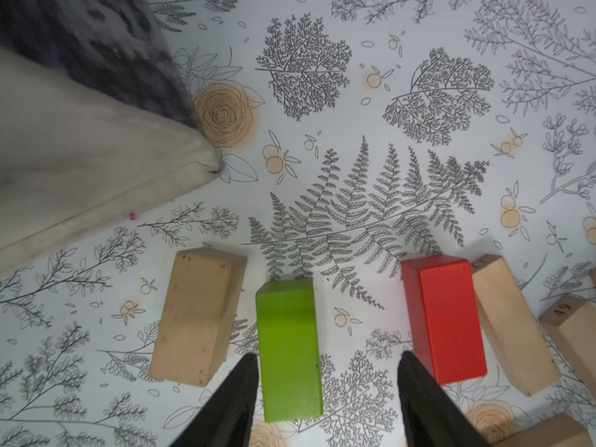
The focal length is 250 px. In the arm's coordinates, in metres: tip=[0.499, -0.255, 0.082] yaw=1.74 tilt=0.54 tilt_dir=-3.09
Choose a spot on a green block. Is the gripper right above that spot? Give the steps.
Green block: pixel (284, 298)
Where the gripper would land: (319, 331)
Offset right in the picture ≈ -0.019 m
Offset up in the picture ≈ 0.016 m
Picture right, in the arm's axes = (cos(yaw), sin(yaw)) = (cos(1.74), sin(1.74)) = (-0.168, 0.986)
Picture up, in the arm's axes = (-sin(yaw), cos(yaw)) = (-0.986, -0.168)
Move = offset right * picture right + offset up * picture up = -0.019 * (-0.168, 0.986) + 0.016 * (-0.986, -0.168) = (-0.013, -0.021) m
Target = tip + move = (0.499, -0.255) + (-0.013, -0.021) = (0.486, -0.276) m
Length of the move = sqrt((-0.013)^2 + (-0.021)^2) = 0.025 m
Lined up (within 0.02 m)? 0.025 >= 0.02, so no
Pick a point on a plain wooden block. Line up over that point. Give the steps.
Plain wooden block: pixel (508, 322)
Where the gripper would land: (319, 331)
Offset right in the picture ≈ 0.110 m
Offset up in the picture ≈ -0.002 m
Picture right, in the arm's axes = (cos(yaw), sin(yaw)) = (cos(1.74), sin(1.74)) = (-0.168, 0.986)
Picture up, in the arm's axes = (-sin(yaw), cos(yaw)) = (-0.986, -0.168)
Move = offset right * picture right + offset up * picture up = 0.110 * (-0.168, 0.986) + (-0.002) * (-0.986, -0.168) = (-0.017, 0.109) m
Target = tip + move = (0.499, -0.255) + (-0.017, 0.109) = (0.482, -0.146) m
Length of the move = sqrt((-0.017)^2 + 0.109^2) = 0.110 m
Lined up already (within 0.02 m)? 0.110 >= 0.02, so no
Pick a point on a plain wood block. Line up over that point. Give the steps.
Plain wood block: pixel (587, 343)
Where the gripper would land: (319, 331)
Offset right in the picture ≈ 0.160 m
Offset up in the picture ≈ -0.014 m
Picture right, in the arm's axes = (cos(yaw), sin(yaw)) = (cos(1.74), sin(1.74)) = (-0.168, 0.986)
Picture up, in the arm's axes = (-sin(yaw), cos(yaw)) = (-0.986, -0.168)
Move = offset right * picture right + offset up * picture up = 0.160 * (-0.168, 0.986) + (-0.014) * (-0.986, -0.168) = (-0.013, 0.160) m
Target = tip + move = (0.499, -0.255) + (-0.013, 0.160) = (0.486, -0.095) m
Length of the move = sqrt((-0.013)^2 + 0.160^2) = 0.161 m
Lined up already (within 0.02 m)? 0.161 >= 0.02, so no
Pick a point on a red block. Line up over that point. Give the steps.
Red block: pixel (436, 276)
Where the gripper would land: (319, 331)
Offset right in the picture ≈ 0.061 m
Offset up in the picture ≈ 0.025 m
Picture right, in the arm's axes = (cos(yaw), sin(yaw)) = (cos(1.74), sin(1.74)) = (-0.168, 0.986)
Picture up, in the arm's axes = (-sin(yaw), cos(yaw)) = (-0.986, -0.168)
Move = offset right * picture right + offset up * picture up = 0.061 * (-0.168, 0.986) + 0.025 * (-0.986, -0.168) = (-0.035, 0.056) m
Target = tip + move = (0.499, -0.255) + (-0.035, 0.056) = (0.464, -0.199) m
Length of the move = sqrt((-0.035)^2 + 0.056^2) = 0.066 m
Lined up already (within 0.02 m)? 0.066 >= 0.02, so no
